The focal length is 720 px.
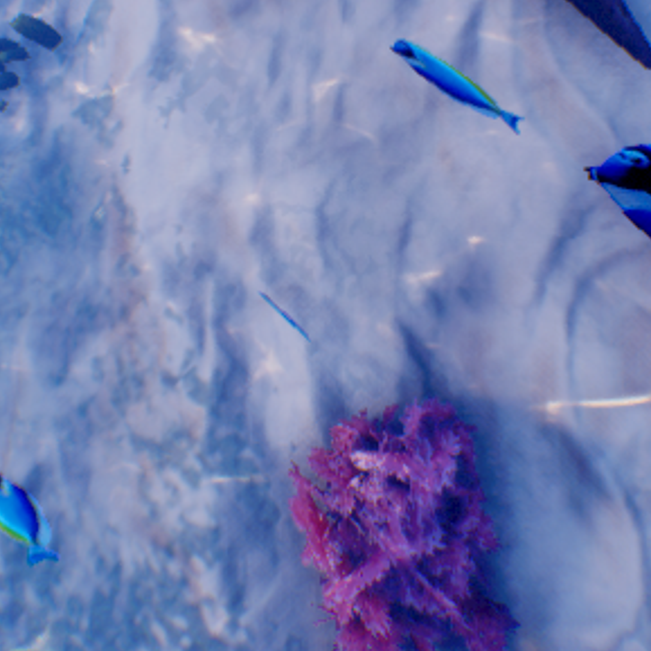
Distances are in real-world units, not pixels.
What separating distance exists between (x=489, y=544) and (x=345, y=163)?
268cm

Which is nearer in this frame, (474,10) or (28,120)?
(474,10)

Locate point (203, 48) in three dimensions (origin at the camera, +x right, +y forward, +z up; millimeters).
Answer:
(-1051, 5875, 2387)

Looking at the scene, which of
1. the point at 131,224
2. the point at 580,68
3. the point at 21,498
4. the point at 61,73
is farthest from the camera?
the point at 61,73

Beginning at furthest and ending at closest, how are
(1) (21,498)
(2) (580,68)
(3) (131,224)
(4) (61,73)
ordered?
(4) (61,73), (3) (131,224), (2) (580,68), (1) (21,498)

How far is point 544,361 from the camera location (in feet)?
15.8

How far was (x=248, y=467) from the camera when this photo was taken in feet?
17.7

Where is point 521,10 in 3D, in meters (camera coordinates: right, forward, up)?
(1.39, 4.71, 2.23)

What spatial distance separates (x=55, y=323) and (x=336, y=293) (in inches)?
98.1

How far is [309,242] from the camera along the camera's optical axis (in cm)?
530

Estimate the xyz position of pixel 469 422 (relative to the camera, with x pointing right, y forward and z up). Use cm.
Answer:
(96, 497, -59)

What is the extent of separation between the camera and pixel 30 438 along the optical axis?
609 centimetres

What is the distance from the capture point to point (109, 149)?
6.27m

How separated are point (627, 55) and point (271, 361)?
3.28 metres

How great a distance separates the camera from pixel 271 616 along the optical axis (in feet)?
17.6

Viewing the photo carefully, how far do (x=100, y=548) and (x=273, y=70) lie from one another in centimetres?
380

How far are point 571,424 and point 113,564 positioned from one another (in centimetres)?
340

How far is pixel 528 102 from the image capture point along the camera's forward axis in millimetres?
4710

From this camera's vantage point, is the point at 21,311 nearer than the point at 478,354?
No

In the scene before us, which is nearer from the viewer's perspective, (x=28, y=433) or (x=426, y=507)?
(x=426, y=507)

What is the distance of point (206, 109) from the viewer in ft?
19.1

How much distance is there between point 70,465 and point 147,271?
1.54 metres

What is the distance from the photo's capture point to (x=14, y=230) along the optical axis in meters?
6.54
